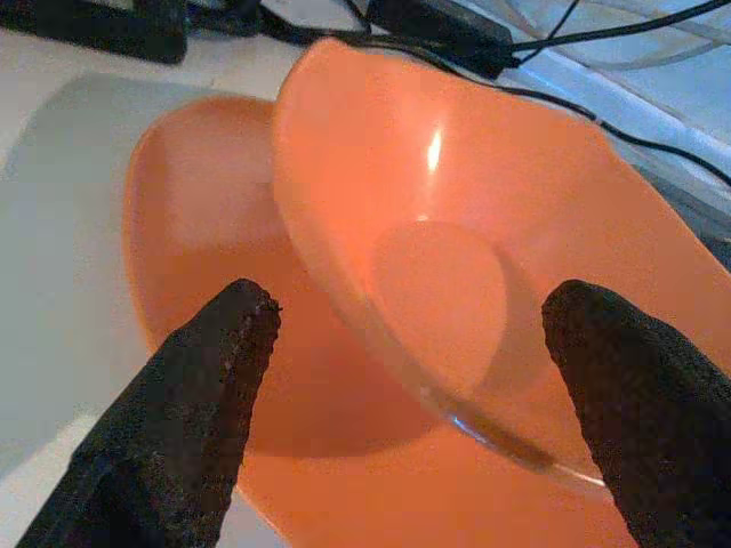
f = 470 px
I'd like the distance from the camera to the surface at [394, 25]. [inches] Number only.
16.1
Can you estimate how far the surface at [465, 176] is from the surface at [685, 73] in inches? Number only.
15.1
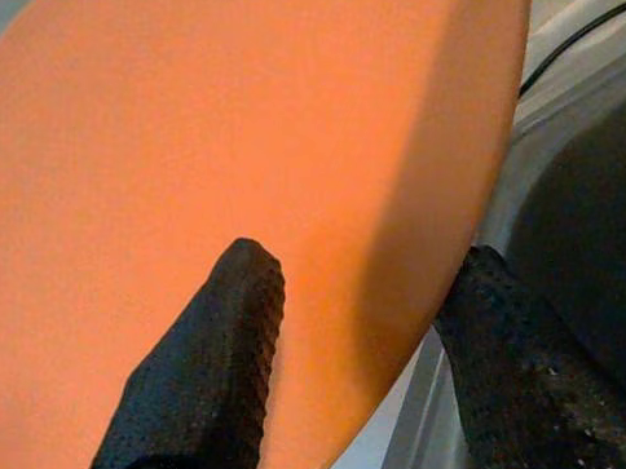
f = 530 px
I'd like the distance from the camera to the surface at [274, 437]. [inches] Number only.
4.0
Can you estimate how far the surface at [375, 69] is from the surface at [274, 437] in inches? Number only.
3.6
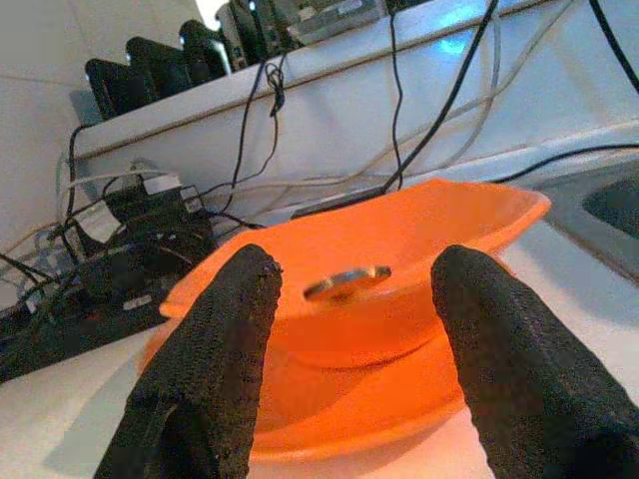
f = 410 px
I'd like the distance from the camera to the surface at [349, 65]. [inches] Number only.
21.6
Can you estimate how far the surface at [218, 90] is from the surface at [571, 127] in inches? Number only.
19.4
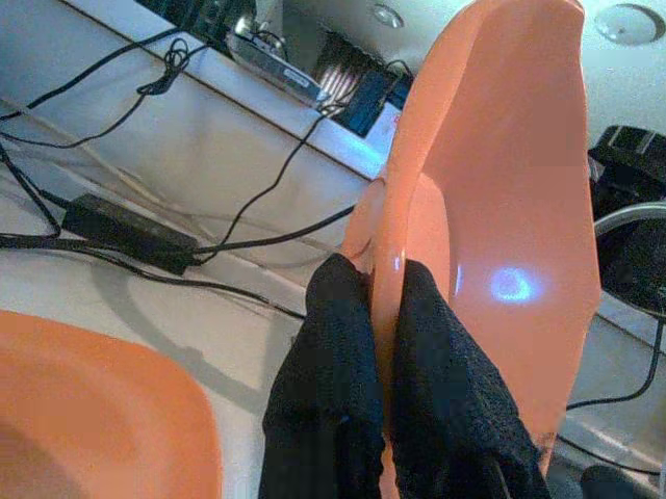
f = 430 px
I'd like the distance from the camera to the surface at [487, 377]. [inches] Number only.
2.5
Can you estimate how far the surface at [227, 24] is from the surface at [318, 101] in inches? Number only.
6.5
